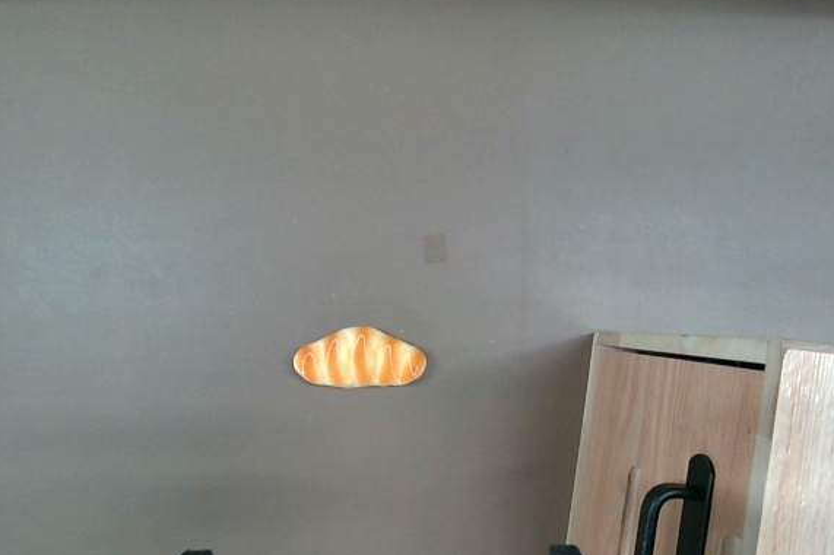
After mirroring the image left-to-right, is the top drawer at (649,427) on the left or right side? Left
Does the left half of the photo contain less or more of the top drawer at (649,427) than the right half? Less
